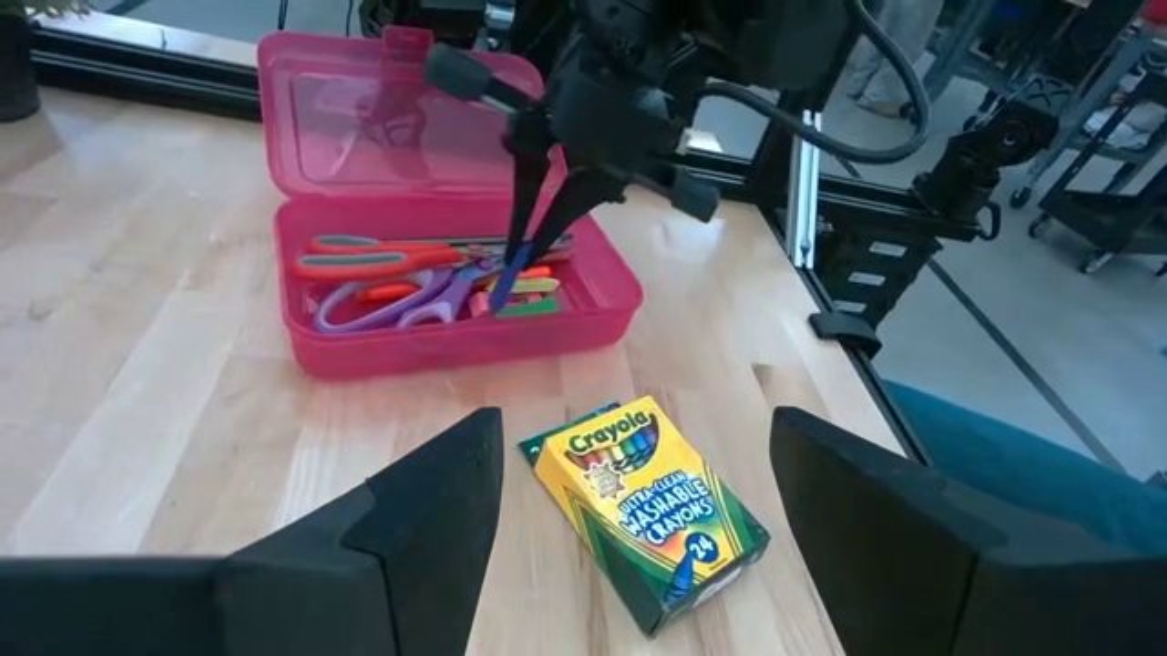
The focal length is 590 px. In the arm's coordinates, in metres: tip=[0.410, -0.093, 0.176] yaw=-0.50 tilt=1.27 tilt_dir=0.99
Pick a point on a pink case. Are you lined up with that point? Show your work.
Pink case: pixel (411, 184)
Going straight down, the gripper lands: below the image
Offset right in the image ≈ -0.113 m
Offset up in the image ≈ 0.329 m
Image right, in the arm's axes = (cos(yaw), sin(yaw)) = (cos(-0.50), sin(-0.50)) = (0.878, -0.479)
Image up, in the arm's axes = (-sin(yaw), cos(yaw)) = (0.479, 0.878)
Move = offset right × image right + offset up × image up = -0.113 × (0.878, -0.479) + 0.329 × (0.479, 0.878) = (0.058, 0.343) m
New position = tip + move = (0.410, -0.093) + (0.058, 0.343) = (0.468, 0.250) m
Length of the move = √(0.058² + 0.343²) = 0.348 m
Lined up (within 0.02 m)? 0.348 ≥ 0.02, so no
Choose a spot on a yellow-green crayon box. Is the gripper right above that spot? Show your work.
Yellow-green crayon box: pixel (666, 527)
Going straight down, the gripper lands: below the image
Offset right in the image ≈ 0.064 m
Offset up in the image ≈ 0.087 m
Image right, in the arm's axes = (cos(yaw), sin(yaw)) = (cos(-0.50), sin(-0.50)) = (0.878, -0.479)
Image up, in the arm's axes = (-sin(yaw), cos(yaw)) = (0.479, 0.878)
Move = offset right × image right + offset up × image up = 0.064 × (0.878, -0.479) + 0.087 × (0.479, 0.878) = (0.098, 0.046) m
New position = tip + move = (0.410, -0.093) + (0.098, 0.046) = (0.508, -0.047) m
Length of the move = √(0.098² + 0.046²) = 0.108 m
Lined up (within 0.02 m)? 0.108 ≥ 0.02, so no
